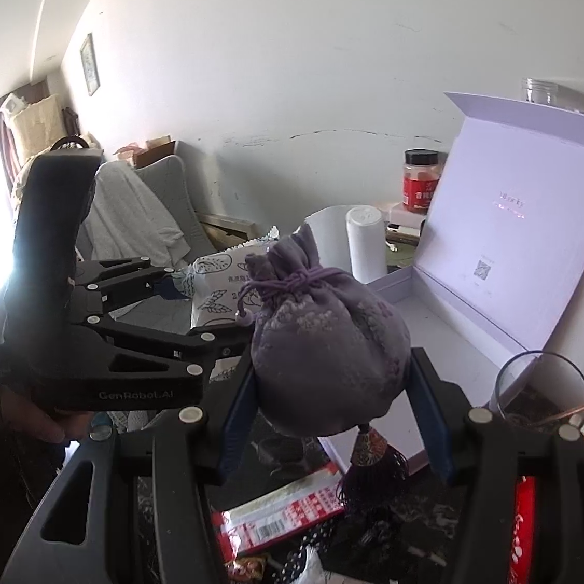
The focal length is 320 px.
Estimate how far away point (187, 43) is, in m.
0.756
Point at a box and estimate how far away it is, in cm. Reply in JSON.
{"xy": [521, 200], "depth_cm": 31.0}
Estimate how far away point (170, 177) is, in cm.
92.5
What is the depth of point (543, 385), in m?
0.290
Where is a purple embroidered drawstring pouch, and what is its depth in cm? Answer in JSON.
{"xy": [331, 348], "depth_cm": 9.6}
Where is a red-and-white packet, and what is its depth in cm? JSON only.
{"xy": [293, 508], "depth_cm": 23.4}
